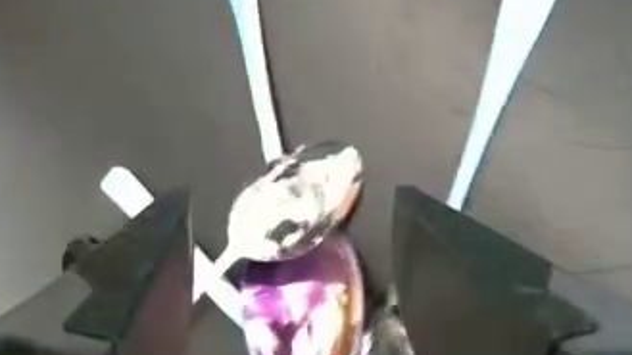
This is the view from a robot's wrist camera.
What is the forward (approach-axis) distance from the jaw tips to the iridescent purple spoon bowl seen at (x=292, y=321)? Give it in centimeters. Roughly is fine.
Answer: About 7 centimetres.
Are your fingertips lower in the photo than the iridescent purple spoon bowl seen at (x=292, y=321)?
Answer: Nope.
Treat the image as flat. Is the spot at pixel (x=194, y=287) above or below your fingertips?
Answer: The spot at pixel (x=194, y=287) appears below the fingertips in the image.
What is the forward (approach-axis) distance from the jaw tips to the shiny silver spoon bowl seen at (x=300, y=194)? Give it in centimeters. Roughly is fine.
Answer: About 10 centimetres.
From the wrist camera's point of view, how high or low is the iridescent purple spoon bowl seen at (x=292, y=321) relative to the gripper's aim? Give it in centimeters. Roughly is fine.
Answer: Down 8 centimetres.
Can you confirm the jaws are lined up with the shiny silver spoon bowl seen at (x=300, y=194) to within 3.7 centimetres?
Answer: Nope.
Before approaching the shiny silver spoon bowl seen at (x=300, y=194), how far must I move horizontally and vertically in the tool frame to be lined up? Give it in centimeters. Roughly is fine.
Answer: Right 1 centimetre, down 5 centimetres.
